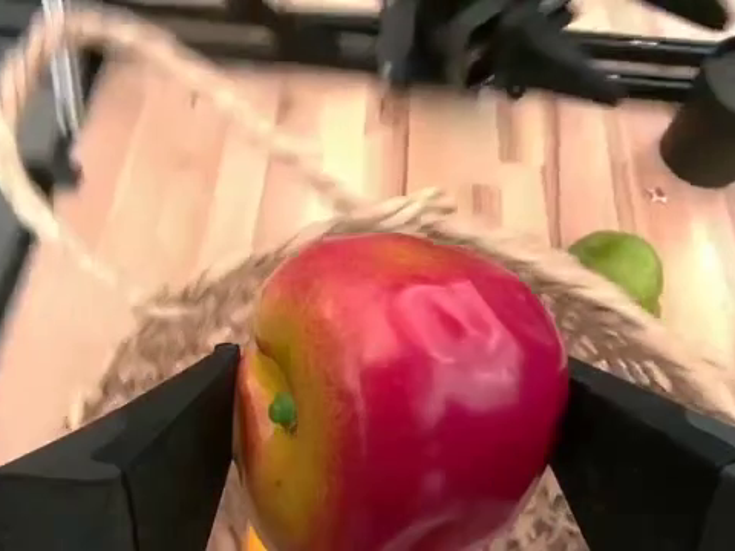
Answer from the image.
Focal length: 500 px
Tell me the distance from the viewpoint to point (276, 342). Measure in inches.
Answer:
3.4
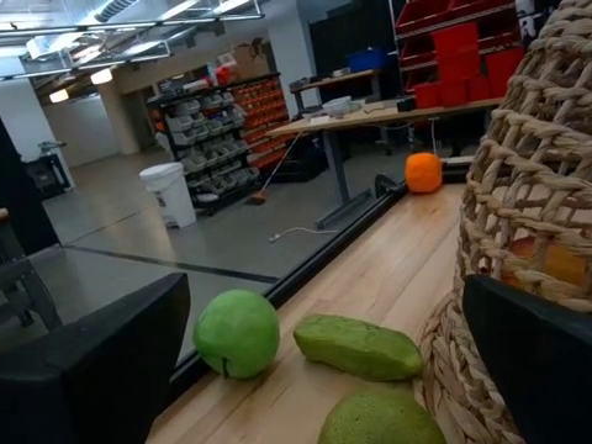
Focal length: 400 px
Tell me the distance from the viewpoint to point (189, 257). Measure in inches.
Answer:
127.2
